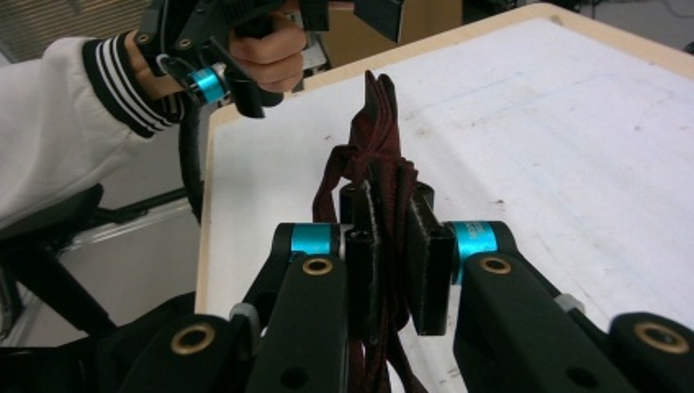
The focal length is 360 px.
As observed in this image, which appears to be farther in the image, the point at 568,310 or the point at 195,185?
the point at 195,185

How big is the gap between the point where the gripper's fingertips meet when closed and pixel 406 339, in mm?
152

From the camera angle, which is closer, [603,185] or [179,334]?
[179,334]

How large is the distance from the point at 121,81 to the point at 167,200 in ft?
4.909

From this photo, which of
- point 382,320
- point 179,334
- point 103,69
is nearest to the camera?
point 179,334

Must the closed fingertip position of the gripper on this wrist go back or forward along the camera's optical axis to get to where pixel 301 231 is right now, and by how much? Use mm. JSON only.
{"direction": "back", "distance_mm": 24}

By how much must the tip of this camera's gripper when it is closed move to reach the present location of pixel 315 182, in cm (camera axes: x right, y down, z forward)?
(-4.2, -2.4, 26.0)

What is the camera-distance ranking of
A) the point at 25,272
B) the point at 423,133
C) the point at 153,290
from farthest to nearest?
1. the point at 153,290
2. the point at 25,272
3. the point at 423,133

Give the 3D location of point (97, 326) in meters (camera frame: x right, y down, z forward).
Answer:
(-0.373, 0.194, 0.529)

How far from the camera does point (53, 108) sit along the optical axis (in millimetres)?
274

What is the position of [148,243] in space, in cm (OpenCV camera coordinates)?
(-83.6, 19.3, 149.2)

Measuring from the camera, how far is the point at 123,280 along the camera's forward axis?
53.73 inches

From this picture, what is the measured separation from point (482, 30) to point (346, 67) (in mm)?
225

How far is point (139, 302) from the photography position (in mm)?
1274

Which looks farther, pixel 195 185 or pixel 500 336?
pixel 195 185

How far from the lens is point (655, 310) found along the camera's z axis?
0.699ft

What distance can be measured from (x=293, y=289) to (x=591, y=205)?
293mm

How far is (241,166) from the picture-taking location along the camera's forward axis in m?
0.425

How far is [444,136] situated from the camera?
378 millimetres

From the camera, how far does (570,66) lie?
0.418 meters

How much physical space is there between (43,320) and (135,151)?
4.819 ft

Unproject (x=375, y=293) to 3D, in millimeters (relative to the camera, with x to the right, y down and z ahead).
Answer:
(7, 23, 83)

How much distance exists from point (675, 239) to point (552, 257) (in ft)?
0.262

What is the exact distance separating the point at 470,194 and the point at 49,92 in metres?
0.348

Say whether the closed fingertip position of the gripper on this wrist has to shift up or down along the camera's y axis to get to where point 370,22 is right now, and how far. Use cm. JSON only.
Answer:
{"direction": "up", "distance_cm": 11.6}

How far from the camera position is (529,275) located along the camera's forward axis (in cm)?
6.5

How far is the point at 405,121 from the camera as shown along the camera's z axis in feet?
1.356
